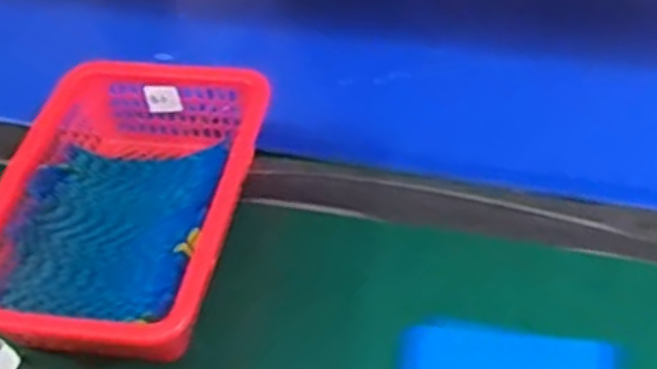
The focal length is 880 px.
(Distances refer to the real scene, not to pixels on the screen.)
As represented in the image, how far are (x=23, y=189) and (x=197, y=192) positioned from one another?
116 mm

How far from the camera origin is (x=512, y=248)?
1.841 ft

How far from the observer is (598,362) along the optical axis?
0.497 m

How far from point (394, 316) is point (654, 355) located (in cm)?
15.2

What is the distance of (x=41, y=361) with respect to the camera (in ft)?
1.769

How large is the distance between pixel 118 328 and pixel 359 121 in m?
0.244

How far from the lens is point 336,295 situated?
552mm

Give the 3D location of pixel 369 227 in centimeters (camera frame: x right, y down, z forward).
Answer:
(2.7, 2.9, 58.6)

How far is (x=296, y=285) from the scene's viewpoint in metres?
0.560

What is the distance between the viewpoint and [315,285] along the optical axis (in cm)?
55.9

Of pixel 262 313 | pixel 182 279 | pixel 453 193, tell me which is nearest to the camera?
pixel 182 279

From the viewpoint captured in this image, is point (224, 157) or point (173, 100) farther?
point (173, 100)

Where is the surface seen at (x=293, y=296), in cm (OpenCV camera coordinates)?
(-2.2, 7.1, 55.4)

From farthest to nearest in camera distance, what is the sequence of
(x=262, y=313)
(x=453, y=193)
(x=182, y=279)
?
(x=453, y=193)
(x=262, y=313)
(x=182, y=279)

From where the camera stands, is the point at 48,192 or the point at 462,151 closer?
the point at 48,192

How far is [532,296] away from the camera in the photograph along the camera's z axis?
53.0 cm

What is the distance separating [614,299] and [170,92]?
0.329 m

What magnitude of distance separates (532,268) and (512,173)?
0.311 ft

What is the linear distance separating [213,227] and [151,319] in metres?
0.067

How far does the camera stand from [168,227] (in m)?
0.532

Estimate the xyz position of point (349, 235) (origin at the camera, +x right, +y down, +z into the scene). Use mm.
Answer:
(14, 34, 581)

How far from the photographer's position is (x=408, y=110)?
652mm

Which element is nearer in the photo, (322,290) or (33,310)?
(33,310)
